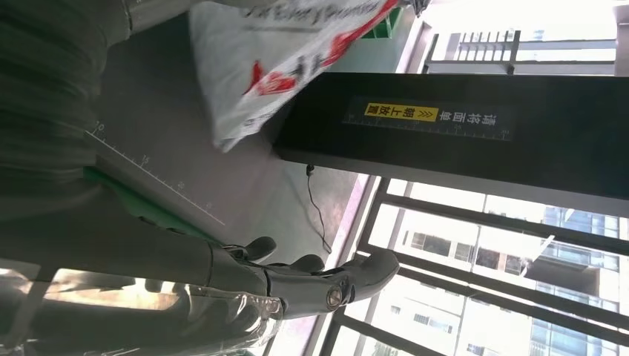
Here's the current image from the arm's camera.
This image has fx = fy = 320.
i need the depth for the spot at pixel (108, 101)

roughly 24.2 cm

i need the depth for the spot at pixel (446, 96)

roughly 36.5 cm

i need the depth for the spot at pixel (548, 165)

roughly 29.2 cm

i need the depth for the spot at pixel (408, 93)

roughly 38.8 cm

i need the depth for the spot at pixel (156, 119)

roughly 27.8 cm

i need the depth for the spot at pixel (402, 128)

roughly 37.0 cm

